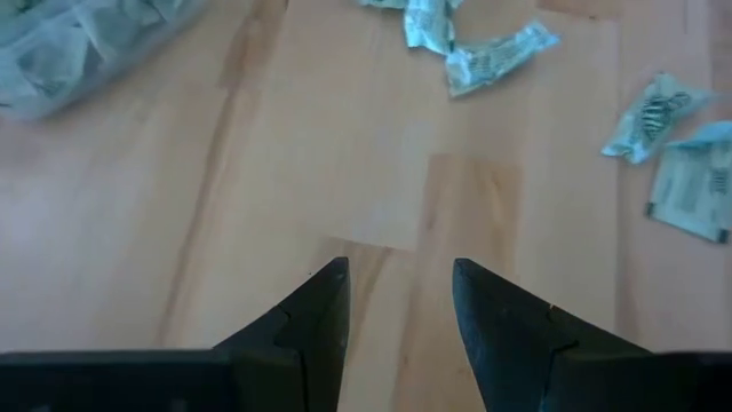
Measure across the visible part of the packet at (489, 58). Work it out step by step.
Physical size ~ 5.3 cm
Edge pixels: (448, 74), (555, 35)
Size in the image = sqrt((555 - 448)**2 + (74 - 35)**2) = 114 px
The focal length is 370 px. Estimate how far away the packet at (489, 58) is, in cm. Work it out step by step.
Distance from the camera = focal length * physical size / size in the image = 370 * 5.3 / 114 = 17.2 cm
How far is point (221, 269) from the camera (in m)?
0.16
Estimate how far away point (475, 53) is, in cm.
18.0
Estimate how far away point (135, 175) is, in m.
0.17
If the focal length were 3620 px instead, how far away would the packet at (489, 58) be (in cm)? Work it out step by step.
Distance from the camera = focal length * physical size / size in the image = 3620 * 5.3 / 114 = 168.3 cm
